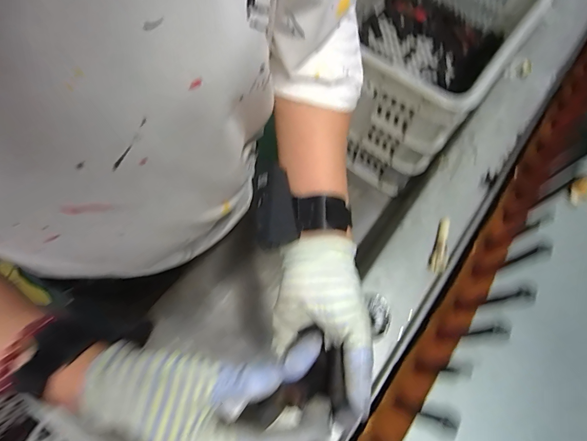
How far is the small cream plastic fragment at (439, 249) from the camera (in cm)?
53.7
